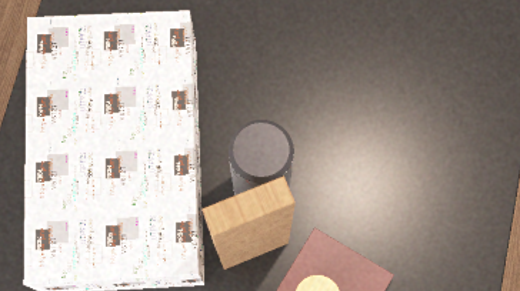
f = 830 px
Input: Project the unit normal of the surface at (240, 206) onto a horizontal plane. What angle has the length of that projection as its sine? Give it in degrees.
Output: roughly 0 deg
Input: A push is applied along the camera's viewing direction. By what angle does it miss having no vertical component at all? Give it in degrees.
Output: roughly 73 deg
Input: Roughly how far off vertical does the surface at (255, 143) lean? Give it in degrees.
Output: roughly 90 deg
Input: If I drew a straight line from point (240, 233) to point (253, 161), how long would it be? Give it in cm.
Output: roughly 6.2 cm
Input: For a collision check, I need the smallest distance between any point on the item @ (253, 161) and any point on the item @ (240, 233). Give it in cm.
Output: roughly 1.1 cm
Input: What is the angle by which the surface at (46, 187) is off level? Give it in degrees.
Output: roughly 0 deg
